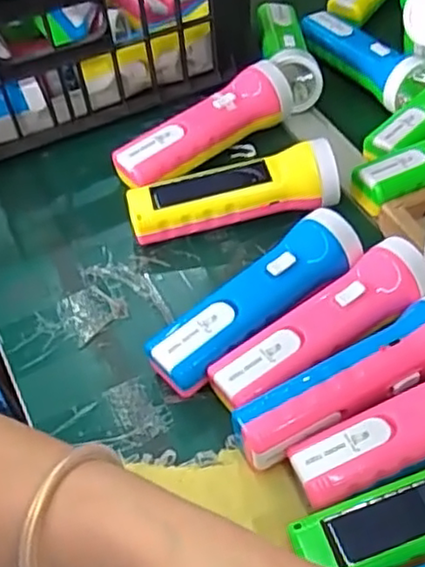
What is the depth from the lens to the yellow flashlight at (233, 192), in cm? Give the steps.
Edges: (128, 214), (338, 170)
Real size parallel to the image plane ~ 16.8 cm
Apparent size = sqrt((338 - 128)**2 + (214 - 170)**2) = 215 px
Focal length ~ 650 px
Depth = focal length * real size / apparent size = 650 * 16.8 / 215 = 50.8 cm
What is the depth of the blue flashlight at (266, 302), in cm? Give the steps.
Edges: (160, 378), (350, 224)
Real size parallel to the image plane ~ 16.7 cm
Apparent size = sqrt((350 - 160)**2 + (378 - 224)**2) = 245 px
Depth = focal length * real size / apparent size = 650 * 16.7 / 245 = 44.3 cm
